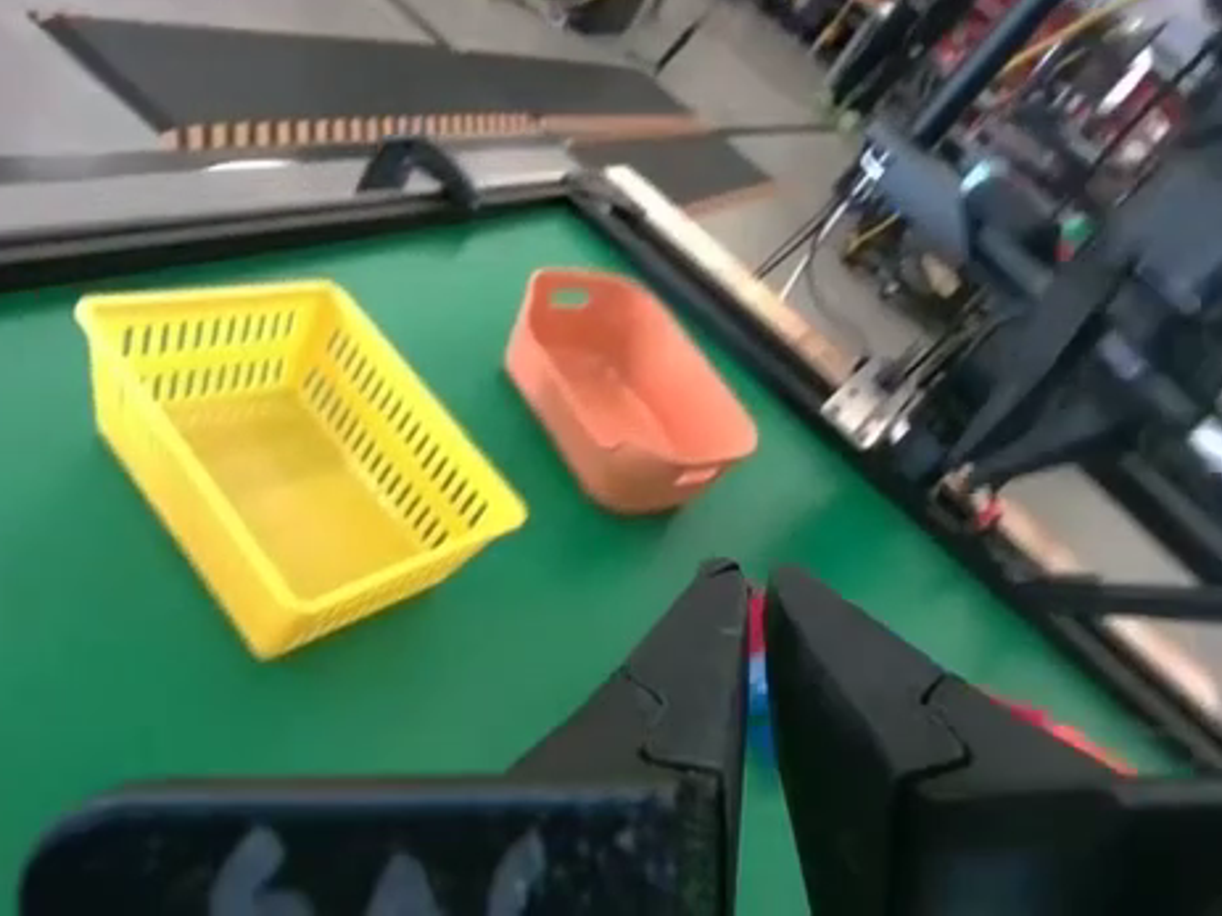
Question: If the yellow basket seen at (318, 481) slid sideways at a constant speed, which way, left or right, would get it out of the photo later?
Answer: Right.

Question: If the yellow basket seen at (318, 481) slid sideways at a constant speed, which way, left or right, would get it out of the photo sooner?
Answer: Left.

